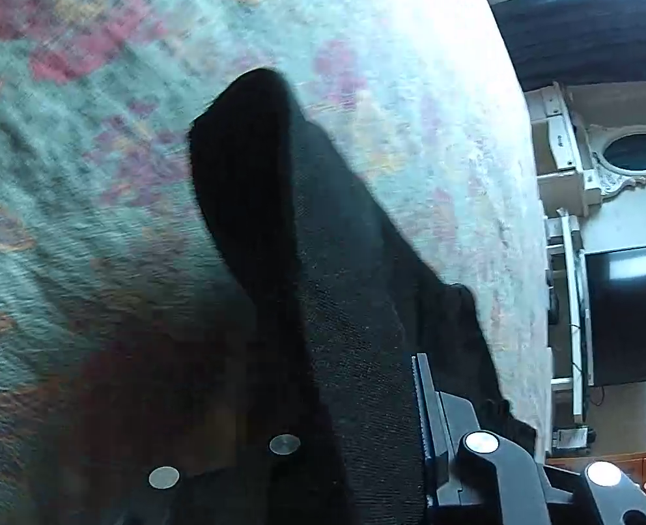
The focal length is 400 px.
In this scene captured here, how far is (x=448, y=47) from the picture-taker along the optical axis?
56.6 centimetres

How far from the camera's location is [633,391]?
1.562m

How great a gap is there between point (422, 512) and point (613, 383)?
2034 mm

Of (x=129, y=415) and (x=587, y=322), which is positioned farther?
(x=587, y=322)

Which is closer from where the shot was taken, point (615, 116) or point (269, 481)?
point (269, 481)

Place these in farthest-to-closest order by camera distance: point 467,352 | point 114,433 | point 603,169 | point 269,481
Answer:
1. point 603,169
2. point 467,352
3. point 114,433
4. point 269,481

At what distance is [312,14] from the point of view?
256 millimetres

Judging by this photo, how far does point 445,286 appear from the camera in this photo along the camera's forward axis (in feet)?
1.047

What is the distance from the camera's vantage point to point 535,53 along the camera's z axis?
8.059 ft

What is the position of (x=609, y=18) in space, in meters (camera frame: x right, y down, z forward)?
(2.022, -1.852, 1.970)

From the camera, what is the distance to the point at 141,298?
0.443 ft

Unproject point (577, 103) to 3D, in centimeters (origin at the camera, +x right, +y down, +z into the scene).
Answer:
(209.5, -137.1, 267.5)

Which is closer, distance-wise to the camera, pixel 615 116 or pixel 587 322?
pixel 587 322

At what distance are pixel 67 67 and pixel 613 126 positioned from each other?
11.436 ft

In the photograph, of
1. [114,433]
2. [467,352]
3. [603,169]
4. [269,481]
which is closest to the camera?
[269,481]

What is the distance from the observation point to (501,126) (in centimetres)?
81.7

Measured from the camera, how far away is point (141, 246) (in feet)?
0.450

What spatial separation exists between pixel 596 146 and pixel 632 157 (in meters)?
0.310

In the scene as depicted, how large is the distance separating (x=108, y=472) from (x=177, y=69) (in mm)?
164

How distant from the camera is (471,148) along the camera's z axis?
0.544 m

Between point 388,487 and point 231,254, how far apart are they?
0.300ft

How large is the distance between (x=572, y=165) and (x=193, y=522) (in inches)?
104.04

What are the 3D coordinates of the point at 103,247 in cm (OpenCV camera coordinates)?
(-7.7, -0.5, 12.4)
